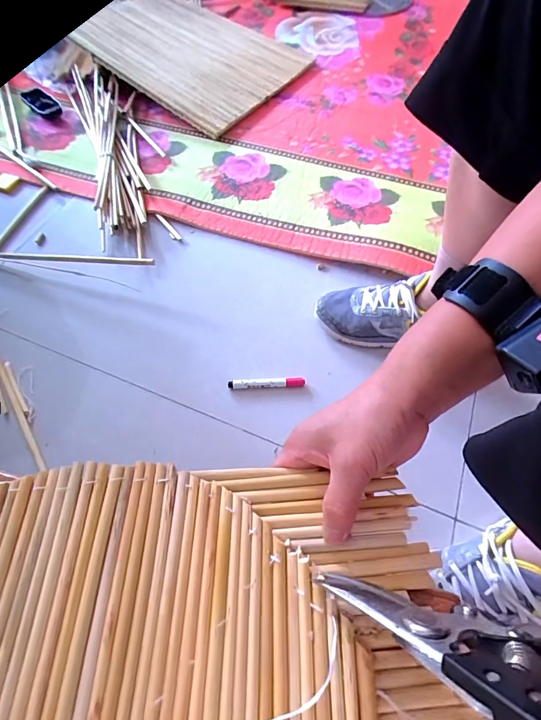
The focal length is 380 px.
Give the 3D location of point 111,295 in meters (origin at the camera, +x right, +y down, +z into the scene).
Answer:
(-0.256, -0.103, 0.613)

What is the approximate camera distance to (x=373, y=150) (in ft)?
2.69

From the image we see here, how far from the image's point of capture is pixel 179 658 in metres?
0.20

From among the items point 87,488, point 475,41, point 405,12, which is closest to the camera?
point 87,488

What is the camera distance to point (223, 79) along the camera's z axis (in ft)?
2.86

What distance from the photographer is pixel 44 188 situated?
0.73 metres

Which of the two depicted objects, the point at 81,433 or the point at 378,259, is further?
the point at 378,259

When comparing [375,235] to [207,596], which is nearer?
[207,596]

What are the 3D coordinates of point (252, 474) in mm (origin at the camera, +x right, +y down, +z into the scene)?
(-13, 80, 265)

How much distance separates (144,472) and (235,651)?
115 millimetres

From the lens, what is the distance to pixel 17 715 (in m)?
0.18

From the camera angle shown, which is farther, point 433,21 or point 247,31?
point 433,21

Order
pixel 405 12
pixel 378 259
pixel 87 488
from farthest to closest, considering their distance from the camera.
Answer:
pixel 405 12, pixel 378 259, pixel 87 488

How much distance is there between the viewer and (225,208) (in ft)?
2.37

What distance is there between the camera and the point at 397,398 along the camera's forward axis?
0.24m

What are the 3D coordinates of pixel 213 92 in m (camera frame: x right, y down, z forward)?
(-0.126, -0.593, 0.847)

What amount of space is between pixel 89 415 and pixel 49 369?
0.333ft

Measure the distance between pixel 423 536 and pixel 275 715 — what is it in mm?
352

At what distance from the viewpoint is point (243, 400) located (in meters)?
0.55

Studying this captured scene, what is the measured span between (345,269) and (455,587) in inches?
18.98

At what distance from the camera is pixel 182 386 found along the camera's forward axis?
0.56 metres

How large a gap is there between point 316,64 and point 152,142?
48.1 cm
